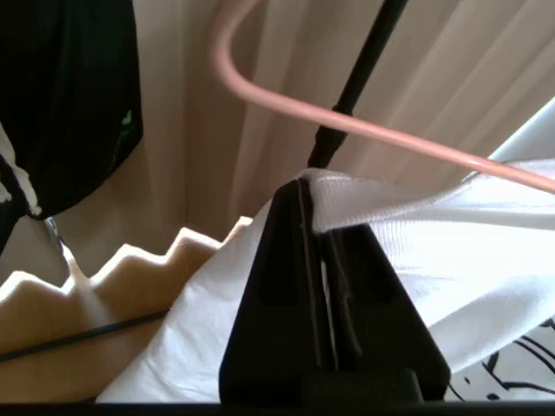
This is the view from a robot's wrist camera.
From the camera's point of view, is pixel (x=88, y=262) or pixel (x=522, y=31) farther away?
I think pixel (x=88, y=262).
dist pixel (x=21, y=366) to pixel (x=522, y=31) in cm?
Just about 136.4 cm.
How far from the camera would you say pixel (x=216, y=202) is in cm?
About 99.2 cm.
